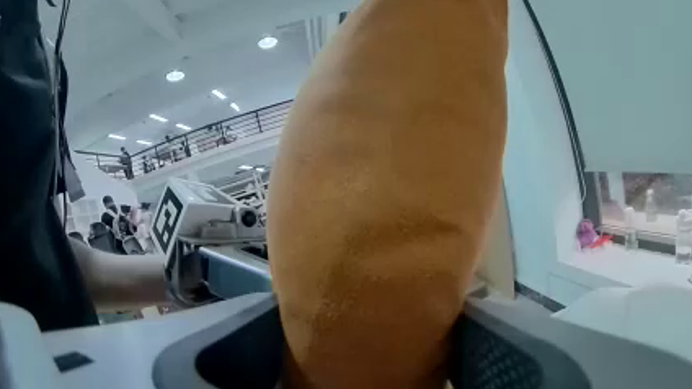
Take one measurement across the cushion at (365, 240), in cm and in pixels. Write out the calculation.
Actual size ≈ 8.4 cm
Edges: (268, 224), (479, 259)
Apparent size = √((479 - 268)² + (259 - 224)²) = 214 px
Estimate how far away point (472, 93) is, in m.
0.085
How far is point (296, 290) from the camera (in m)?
0.085
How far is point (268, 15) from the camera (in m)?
1.905
